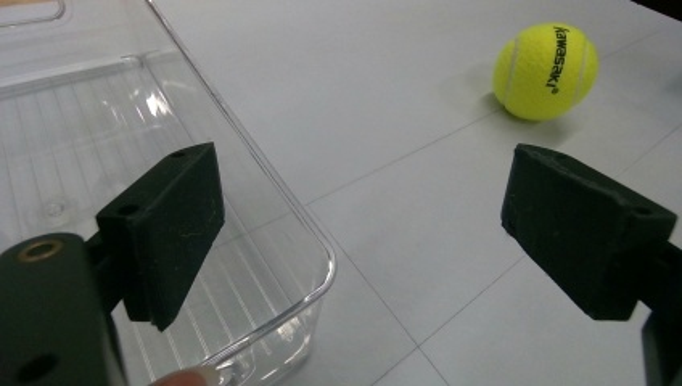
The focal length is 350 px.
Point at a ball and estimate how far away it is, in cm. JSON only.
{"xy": [546, 71], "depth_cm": 22.8}
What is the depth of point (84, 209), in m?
0.172
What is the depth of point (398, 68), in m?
0.294
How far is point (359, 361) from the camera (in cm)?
14.6
